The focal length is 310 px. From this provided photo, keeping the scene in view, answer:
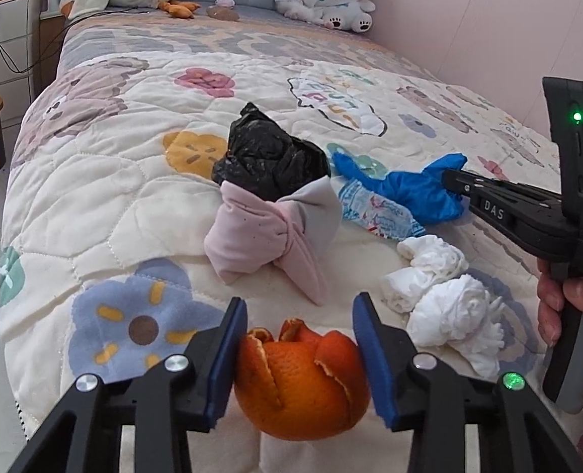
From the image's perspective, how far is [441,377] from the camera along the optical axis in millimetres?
66

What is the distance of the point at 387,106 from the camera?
20.76 inches

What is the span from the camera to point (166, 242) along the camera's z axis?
0.163 metres

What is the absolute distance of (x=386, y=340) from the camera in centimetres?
8.6

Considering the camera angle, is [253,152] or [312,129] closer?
[253,152]

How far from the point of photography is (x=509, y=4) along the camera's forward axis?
0.992 meters

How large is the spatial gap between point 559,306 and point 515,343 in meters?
0.058

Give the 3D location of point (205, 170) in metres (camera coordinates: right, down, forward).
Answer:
(-0.065, -0.049, 0.223)

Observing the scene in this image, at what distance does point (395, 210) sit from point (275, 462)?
203 millimetres

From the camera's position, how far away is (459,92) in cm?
119.2

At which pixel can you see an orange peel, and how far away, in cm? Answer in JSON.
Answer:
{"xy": [304, 384], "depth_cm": 9.0}

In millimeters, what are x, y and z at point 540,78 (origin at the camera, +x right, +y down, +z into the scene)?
(1287, -811, 1049)

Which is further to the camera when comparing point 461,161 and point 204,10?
point 204,10

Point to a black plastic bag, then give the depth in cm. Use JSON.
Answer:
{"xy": [269, 155], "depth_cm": 18.5}

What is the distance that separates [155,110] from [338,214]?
21.1cm

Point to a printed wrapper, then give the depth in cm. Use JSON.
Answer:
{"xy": [380, 210], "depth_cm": 24.2}

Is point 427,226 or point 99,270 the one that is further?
point 427,226

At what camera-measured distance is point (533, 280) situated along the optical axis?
263 mm

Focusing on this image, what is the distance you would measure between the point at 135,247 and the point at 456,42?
196.2cm

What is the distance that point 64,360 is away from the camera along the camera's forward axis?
10.8 centimetres
